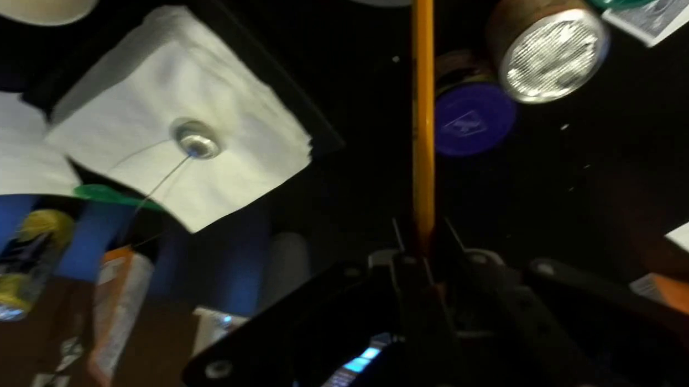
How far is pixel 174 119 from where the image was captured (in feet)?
1.170

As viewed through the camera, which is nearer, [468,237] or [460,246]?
[460,246]

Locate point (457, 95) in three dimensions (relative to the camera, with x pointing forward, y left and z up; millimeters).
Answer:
(373, -104, 91)

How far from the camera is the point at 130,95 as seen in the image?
334 millimetres

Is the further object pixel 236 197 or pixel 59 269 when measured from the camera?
pixel 59 269

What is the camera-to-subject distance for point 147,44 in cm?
31.8

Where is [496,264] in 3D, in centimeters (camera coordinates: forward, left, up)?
(12.5, -4.7, -2.2)

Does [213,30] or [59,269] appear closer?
[213,30]

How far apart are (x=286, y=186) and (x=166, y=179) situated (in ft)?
0.569

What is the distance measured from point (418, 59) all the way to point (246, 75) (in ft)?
0.851

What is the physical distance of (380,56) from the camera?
16.01 inches

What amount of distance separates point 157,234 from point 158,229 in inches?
0.62

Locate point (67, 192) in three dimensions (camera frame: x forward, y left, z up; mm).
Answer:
(539, 364, 1)

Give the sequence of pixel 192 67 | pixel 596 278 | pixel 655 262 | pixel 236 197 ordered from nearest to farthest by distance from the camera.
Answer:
pixel 596 278, pixel 192 67, pixel 236 197, pixel 655 262

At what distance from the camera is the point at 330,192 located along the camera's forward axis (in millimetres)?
571

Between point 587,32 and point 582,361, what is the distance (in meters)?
0.333

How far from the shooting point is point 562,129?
49.5 centimetres

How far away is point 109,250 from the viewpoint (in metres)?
0.658

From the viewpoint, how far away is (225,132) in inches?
14.58

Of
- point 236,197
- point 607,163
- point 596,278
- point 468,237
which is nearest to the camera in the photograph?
point 596,278

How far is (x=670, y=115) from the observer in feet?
1.587

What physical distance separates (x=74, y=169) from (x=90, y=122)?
19.3 cm

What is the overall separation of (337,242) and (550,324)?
1.935 ft
